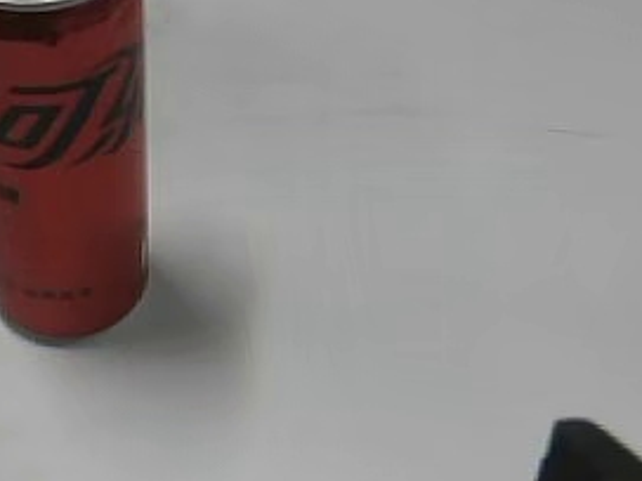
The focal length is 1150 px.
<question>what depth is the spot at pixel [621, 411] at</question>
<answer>It's 14.5 inches away.</answer>
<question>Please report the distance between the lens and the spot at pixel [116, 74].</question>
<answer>It's 11.8 inches away.</answer>
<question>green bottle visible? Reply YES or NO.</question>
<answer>NO</answer>
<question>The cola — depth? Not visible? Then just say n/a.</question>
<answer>It's roughly 11.5 inches from the lens.</answer>
